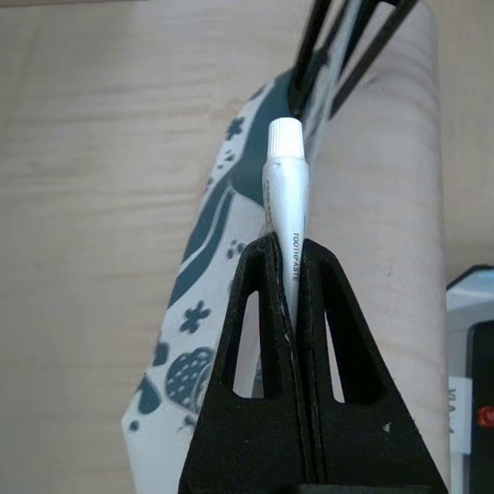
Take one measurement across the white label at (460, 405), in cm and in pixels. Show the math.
Physical size ≈ 10.6 cm
Edge pixels: (460, 377), (460, 453)
Size in the image = 453 - 377 = 76 px
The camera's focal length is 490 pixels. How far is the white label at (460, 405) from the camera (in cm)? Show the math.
Depth = focal length × physical size / size in the image = 490 × 10.6 / 76 = 68.3 cm
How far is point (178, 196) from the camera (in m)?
0.266
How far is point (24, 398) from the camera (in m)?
0.241
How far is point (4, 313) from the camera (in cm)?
25.8
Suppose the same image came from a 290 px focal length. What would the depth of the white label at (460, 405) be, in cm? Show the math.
Depth = focal length × physical size / size in the image = 290 × 10.6 / 76 = 40.4 cm
